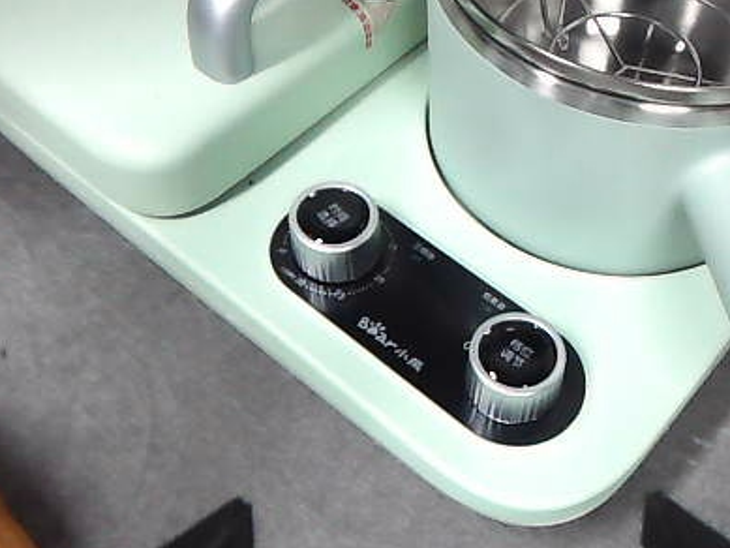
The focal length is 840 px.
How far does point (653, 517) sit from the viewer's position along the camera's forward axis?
110 mm

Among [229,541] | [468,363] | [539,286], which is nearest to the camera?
[229,541]

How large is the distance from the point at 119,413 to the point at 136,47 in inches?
5.78

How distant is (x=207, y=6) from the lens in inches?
12.52

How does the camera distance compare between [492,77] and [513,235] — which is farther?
[513,235]

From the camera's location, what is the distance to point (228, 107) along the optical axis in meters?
0.330

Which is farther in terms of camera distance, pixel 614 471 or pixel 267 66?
pixel 267 66

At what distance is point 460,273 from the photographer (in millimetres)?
321

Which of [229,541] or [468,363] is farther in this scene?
[468,363]

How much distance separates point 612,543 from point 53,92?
0.274 m

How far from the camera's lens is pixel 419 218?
0.339 m

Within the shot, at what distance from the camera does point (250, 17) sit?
0.324m

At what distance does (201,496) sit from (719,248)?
21.4 centimetres

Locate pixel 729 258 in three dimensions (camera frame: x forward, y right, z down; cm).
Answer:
(25.2, 11.2, -0.5)

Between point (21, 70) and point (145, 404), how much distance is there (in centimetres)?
13.9

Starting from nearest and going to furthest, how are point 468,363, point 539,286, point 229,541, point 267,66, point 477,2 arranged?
point 229,541 → point 477,2 → point 468,363 → point 539,286 → point 267,66

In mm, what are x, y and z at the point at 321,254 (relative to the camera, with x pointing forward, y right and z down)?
(309, -15, -7)

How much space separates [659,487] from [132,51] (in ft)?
0.884

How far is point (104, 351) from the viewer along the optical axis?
0.376 m

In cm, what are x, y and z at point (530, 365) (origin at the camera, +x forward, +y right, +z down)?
(27.7, 5.5, 3.0)

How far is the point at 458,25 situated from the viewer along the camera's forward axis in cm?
27.9

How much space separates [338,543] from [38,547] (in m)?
0.112

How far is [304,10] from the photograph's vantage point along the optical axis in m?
0.350
